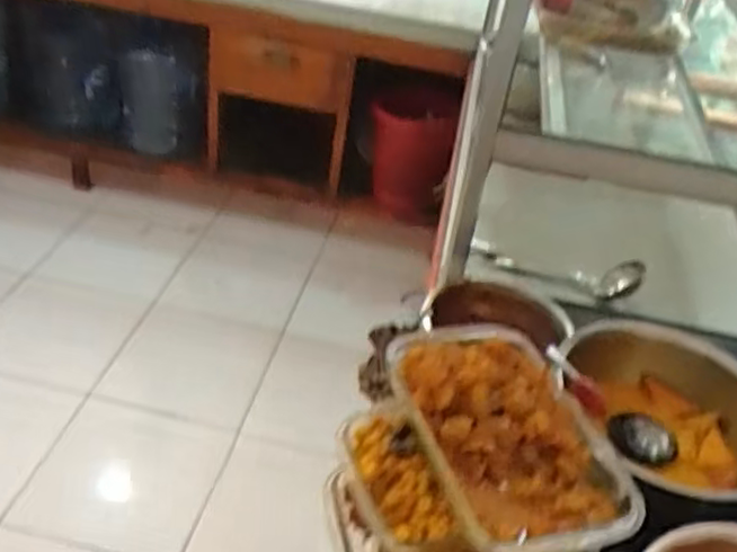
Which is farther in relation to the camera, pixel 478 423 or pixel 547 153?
pixel 547 153

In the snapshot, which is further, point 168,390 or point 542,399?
point 168,390

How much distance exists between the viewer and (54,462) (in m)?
1.864

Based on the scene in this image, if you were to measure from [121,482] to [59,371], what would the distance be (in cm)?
50.7

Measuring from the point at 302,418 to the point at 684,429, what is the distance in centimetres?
125.3

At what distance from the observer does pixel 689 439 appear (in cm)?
102.6

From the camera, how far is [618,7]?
139.2 centimetres

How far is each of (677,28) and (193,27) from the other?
1.687 m

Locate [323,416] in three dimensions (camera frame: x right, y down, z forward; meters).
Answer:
(-0.125, 0.393, 2.131)

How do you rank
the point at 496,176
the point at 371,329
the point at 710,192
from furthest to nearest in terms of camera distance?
1. the point at 371,329
2. the point at 496,176
3. the point at 710,192

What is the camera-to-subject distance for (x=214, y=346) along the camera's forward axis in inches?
90.02

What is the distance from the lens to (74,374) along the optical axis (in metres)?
2.222

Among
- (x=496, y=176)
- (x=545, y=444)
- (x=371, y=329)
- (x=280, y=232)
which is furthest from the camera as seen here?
(x=280, y=232)

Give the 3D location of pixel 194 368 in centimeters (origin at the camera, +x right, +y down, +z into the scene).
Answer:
(-50.5, 26.9, 220.6)

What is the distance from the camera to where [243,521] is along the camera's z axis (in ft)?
5.998

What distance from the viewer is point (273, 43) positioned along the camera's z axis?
2.429 meters

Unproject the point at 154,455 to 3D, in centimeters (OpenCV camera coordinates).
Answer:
(-54.7, 46.1, 195.0)

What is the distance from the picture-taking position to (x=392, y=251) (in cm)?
274.0

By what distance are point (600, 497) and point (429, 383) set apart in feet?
0.660

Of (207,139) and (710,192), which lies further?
(207,139)

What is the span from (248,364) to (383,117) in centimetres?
93.5

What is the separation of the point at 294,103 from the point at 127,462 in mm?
1294

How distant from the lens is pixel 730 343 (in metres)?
1.177
